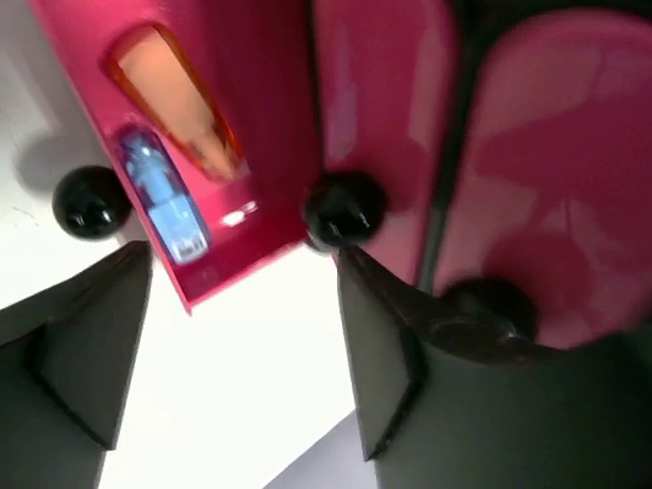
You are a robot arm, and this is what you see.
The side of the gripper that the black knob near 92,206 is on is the left.
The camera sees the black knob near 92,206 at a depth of 18cm.
